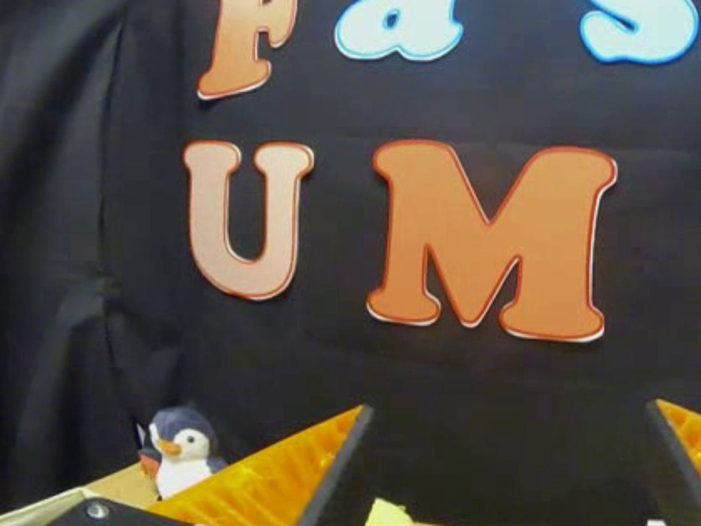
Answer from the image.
Prompt: Is it pixel <271, 22> or the penguin plush located at <181, 450> that's closer to the camera?
Response: The penguin plush located at <181, 450>.

Prompt: Is it pixel <374, 523> or pixel <307, 172> that's closer to the camera?
Response: Pixel <374, 523>.

Prompt: Is it pixel <166, 55> or pixel <416, 396> that's closer to the camera?
Response: Pixel <416, 396>.

Prompt: How far from pixel <416, 396> is the penguin plush located at <181, 450>?
Response: 38.5 cm.

Prompt: Camera-to-pixel <80, 45> range?
Response: 111.3 cm.

